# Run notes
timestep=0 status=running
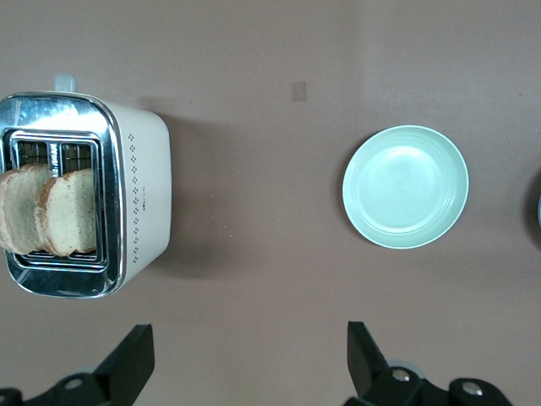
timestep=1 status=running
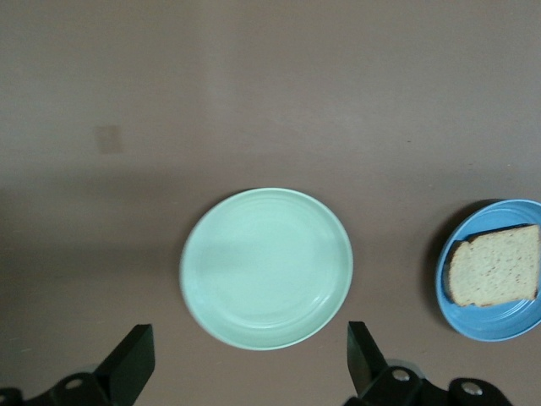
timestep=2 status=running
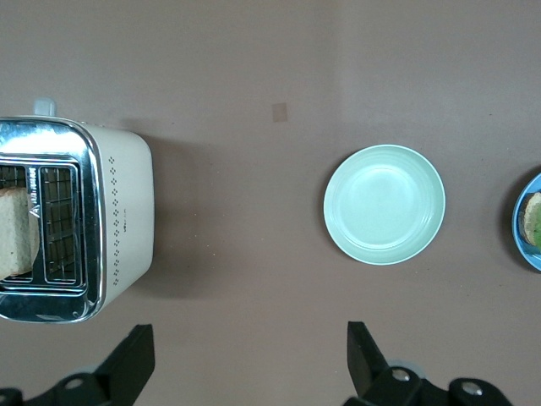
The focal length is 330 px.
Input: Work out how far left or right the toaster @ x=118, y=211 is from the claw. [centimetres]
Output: left: 18.8 centimeters
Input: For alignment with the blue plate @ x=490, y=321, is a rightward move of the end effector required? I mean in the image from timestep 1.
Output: yes
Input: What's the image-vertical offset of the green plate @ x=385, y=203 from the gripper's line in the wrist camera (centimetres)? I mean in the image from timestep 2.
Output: up: 3.4 centimeters
